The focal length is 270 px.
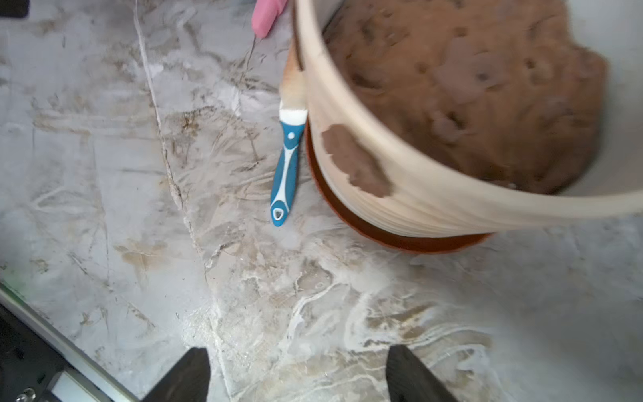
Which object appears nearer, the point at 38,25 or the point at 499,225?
the point at 499,225

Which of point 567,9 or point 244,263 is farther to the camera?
point 244,263

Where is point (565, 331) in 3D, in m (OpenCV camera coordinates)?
(0.217, 0.110, 0.258)

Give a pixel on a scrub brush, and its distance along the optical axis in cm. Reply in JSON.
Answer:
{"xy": [286, 167], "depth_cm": 27.5}

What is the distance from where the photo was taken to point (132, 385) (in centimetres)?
24.5

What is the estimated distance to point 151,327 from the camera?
0.837ft

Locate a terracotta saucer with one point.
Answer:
(398, 241)

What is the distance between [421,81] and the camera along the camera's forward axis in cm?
17.8

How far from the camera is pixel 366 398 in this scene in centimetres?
24.6

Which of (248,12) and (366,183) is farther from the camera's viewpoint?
(248,12)

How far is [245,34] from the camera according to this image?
1.040ft

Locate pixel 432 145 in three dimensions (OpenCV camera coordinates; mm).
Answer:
(68, -32, 174)

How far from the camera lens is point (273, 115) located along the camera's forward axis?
29.9 cm

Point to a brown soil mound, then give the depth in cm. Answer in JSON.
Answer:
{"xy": [460, 71], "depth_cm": 17.9}

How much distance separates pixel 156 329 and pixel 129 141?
19.6 cm

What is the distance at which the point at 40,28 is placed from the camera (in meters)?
0.320

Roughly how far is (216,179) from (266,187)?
0.184ft

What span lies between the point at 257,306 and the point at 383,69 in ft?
0.722

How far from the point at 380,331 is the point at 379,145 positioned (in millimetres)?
202

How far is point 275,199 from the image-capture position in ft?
0.882
